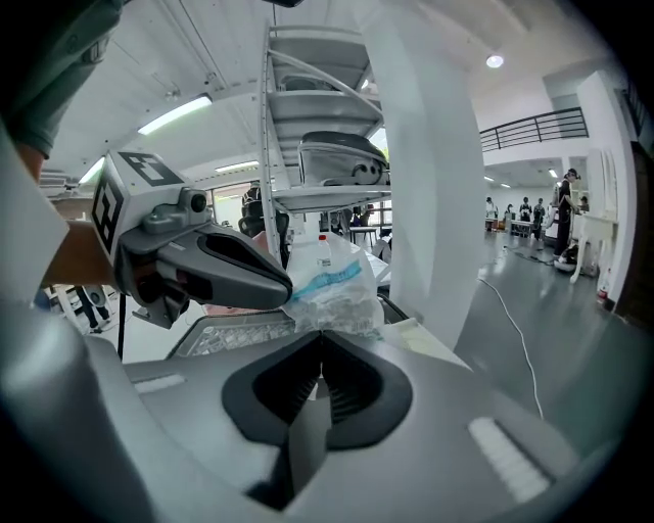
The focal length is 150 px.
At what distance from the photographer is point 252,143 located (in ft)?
9.918

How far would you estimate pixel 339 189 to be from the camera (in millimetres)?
460

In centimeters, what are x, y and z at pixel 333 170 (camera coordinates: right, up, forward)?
(3.1, 32.0, 49.7)

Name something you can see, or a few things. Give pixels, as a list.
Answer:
- metal shelf rack (329,106)
- box (220,332)
- cable (525,349)

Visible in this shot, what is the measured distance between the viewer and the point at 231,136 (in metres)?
2.492

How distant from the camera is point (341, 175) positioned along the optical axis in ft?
1.623

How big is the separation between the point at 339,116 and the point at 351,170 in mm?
414

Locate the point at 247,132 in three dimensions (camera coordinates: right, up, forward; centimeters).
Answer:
(-162.9, 273.6, 251.9)

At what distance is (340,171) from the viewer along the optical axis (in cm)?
49.1

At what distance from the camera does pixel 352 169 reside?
1.587ft

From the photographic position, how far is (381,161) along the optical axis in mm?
498

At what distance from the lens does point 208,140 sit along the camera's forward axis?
7.727 feet
